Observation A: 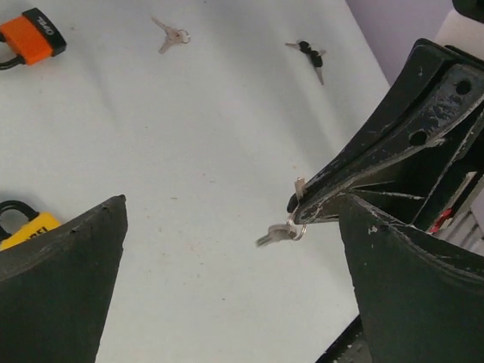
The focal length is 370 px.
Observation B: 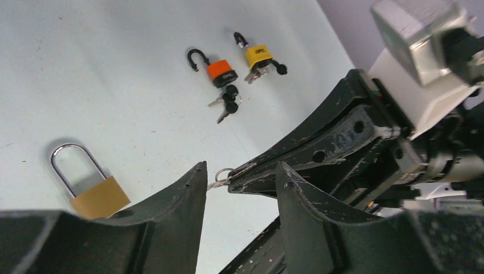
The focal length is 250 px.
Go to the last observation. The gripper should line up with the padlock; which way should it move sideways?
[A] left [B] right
A
